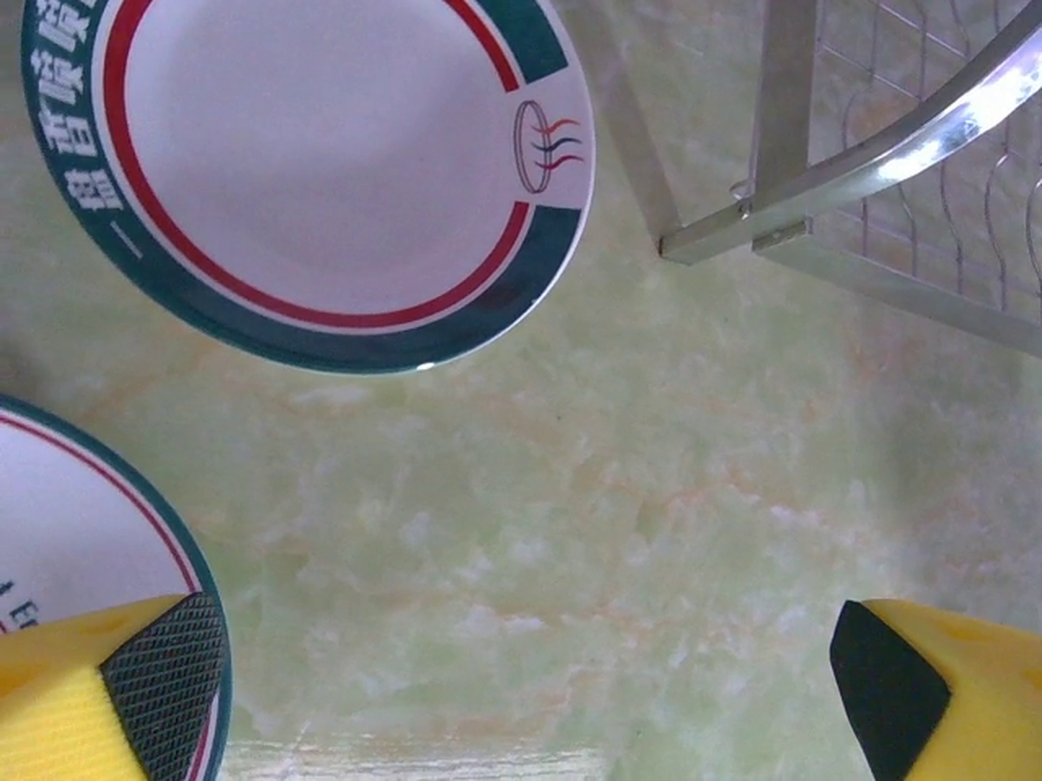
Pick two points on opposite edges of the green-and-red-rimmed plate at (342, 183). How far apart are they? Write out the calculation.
Physical size ≈ 18.8 cm
Edge pixels: (59, 187), (591, 187)
Size in the image = 591 - 59 = 532 px
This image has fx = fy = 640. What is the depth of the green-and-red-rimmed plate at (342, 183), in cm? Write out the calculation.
Distance = focal length * physical size / size in the image = 640 * 18.8 / 532 = 22.6 cm
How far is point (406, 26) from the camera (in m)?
0.261
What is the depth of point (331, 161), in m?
0.246
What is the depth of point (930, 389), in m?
0.390
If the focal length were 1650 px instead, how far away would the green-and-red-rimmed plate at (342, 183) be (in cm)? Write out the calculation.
Distance = focal length * physical size / size in the image = 1650 * 18.8 / 532 = 58.3 cm
